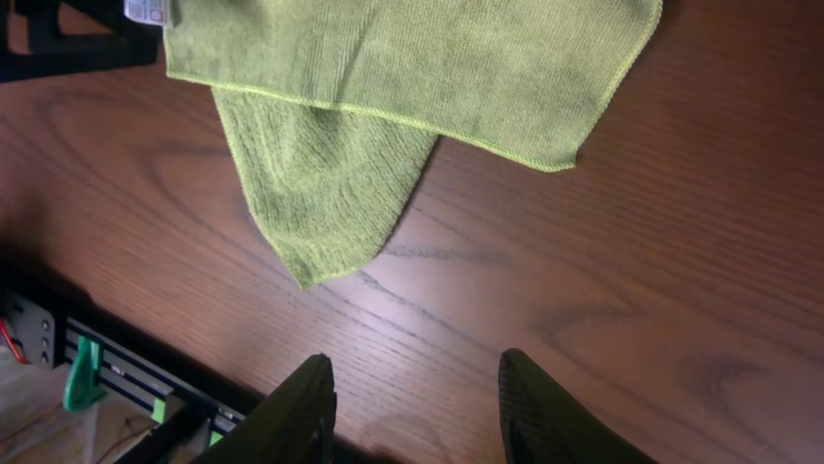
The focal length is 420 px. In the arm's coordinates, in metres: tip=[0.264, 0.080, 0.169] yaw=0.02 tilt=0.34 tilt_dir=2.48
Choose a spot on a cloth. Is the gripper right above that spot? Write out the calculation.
Cloth: pixel (493, 72)
Spot straight below the gripper: (485, 225)
Gap right in the image: about 0.002 m
Gap up in the image: about 0.091 m
Image right, in the arm's axes = (cos(yaw), sin(yaw)) = (cos(0.02), sin(0.02)) = (1.000, 0.020)
Image up, in the arm's axes = (-sin(yaw), cos(yaw)) = (-0.020, 1.000)
Move = gap right * image right + gap up * image up = 0.002 * (1.000, 0.020) + 0.091 * (-0.020, 1.000) = (0.000, 0.091) m
Goal = tip + move = (0.264, 0.080) + (0.000, 0.091) = (0.264, 0.171) m
Distance to move = sqrt(0.000^2 + 0.091^2) = 0.091 m
Lined up (within 0.02 m)? 0.091 >= 0.02, so no
